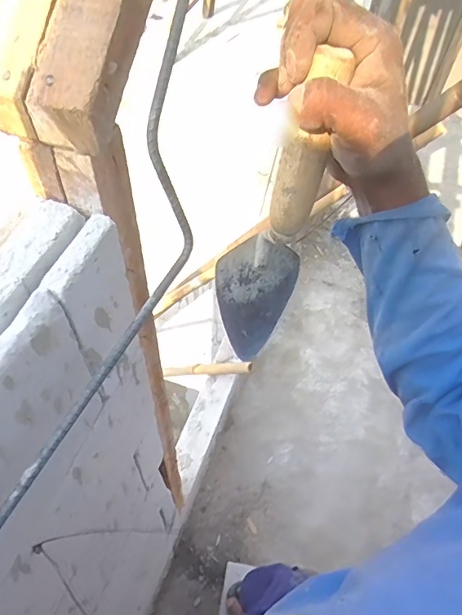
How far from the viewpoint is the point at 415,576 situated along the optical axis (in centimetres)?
25.1

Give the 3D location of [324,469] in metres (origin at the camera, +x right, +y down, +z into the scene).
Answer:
(0.325, 0.564, 1.583)

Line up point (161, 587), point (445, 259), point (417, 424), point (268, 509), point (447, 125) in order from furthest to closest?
point (447, 125)
point (268, 509)
point (161, 587)
point (417, 424)
point (445, 259)

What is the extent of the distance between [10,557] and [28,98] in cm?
36.8

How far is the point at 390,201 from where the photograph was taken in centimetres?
30.3

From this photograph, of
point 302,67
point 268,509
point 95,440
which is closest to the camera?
point 302,67

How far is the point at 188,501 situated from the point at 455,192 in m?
1.826

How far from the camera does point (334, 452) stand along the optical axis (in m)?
1.621

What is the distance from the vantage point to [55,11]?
312 millimetres

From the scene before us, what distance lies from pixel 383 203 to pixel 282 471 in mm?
1406

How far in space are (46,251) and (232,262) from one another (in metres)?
0.145

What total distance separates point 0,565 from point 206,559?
115.7cm

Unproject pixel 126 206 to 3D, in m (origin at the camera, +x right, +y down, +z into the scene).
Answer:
(-0.097, -0.093, 0.420)

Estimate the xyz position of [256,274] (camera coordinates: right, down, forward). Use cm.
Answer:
(2.2, -2.8, 38.6)

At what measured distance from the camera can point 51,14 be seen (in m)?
0.313

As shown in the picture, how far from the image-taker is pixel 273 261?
38.1cm

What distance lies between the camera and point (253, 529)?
1438 millimetres

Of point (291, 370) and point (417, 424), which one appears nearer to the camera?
point (417, 424)

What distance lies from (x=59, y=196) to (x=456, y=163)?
7.340 feet

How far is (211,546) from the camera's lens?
1.400 metres

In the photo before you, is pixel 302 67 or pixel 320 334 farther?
pixel 320 334

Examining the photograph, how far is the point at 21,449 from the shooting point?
337 millimetres

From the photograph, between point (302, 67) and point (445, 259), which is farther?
point (445, 259)
